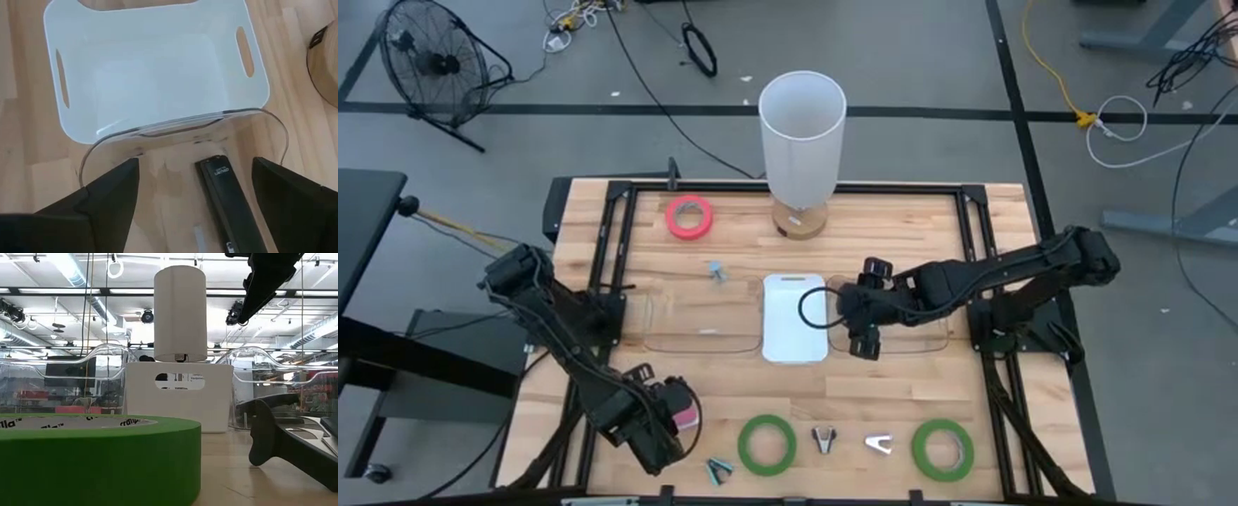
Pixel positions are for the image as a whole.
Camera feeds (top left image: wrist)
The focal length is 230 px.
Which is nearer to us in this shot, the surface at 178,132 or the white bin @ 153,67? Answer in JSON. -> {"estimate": "surface at 178,132"}
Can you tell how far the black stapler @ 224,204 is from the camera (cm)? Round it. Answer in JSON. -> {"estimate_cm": 23}
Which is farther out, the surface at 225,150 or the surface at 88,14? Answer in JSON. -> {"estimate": "surface at 225,150"}
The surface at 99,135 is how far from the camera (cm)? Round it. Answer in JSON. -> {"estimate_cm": 27}
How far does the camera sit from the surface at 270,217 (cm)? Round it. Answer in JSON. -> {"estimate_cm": 9}
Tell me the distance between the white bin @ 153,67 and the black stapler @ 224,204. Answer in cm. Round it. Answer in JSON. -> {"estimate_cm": 18}
